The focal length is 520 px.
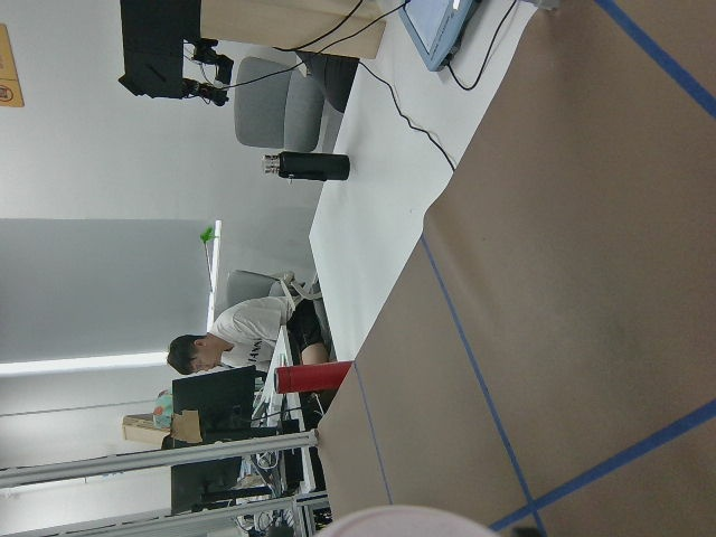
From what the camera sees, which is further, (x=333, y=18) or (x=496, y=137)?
(x=333, y=18)

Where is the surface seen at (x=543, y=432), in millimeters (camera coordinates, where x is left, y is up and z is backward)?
(-195, -176, -549)

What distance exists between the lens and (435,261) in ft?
2.472

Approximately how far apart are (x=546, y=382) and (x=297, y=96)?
2.243 meters

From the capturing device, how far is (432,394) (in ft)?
2.551

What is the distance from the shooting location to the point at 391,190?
3.771 feet

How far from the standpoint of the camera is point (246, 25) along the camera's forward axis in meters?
1.088

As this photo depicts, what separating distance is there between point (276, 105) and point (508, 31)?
195.6 centimetres

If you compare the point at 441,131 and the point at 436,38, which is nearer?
the point at 436,38

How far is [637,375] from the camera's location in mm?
436

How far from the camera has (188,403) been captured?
2.033m

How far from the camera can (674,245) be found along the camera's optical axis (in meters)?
0.402

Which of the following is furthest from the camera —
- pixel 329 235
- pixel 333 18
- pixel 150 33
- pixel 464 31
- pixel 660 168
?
pixel 329 235

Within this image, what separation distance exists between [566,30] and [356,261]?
2.988 feet

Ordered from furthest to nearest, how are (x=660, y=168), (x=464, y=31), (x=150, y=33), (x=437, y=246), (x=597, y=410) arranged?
(x=150, y=33) > (x=464, y=31) > (x=437, y=246) > (x=597, y=410) > (x=660, y=168)

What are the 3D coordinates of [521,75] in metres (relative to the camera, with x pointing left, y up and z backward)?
(-0.177, 0.209, -0.564)

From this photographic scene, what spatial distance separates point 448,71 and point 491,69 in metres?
0.134

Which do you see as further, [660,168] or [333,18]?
[333,18]

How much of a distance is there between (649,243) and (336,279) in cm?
114.4

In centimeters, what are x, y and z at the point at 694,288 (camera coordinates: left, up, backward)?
(-25.2, -1.6, -38.8)

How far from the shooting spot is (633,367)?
17.32 inches

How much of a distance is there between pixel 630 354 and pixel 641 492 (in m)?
0.116

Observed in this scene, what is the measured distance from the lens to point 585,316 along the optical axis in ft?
1.606
